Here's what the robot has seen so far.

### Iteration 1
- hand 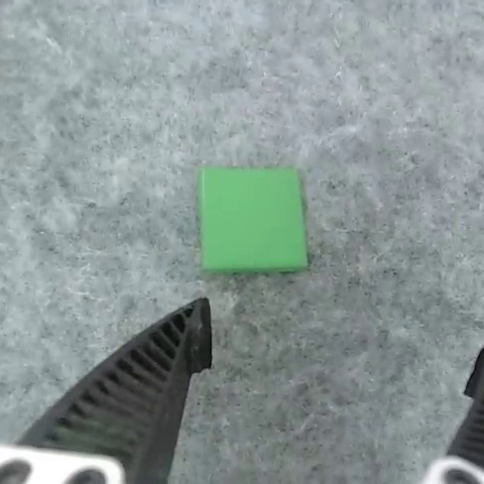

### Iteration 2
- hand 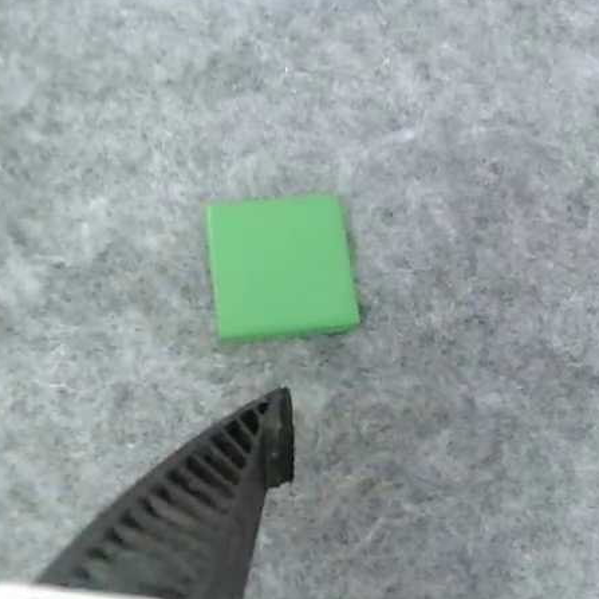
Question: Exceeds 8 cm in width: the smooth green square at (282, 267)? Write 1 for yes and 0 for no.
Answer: 0

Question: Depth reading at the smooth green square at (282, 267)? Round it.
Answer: 16 cm.


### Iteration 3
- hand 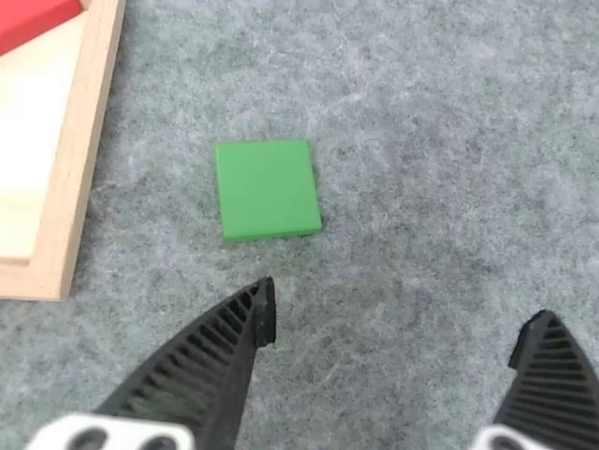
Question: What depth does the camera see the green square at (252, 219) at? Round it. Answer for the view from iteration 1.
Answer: 16 cm.

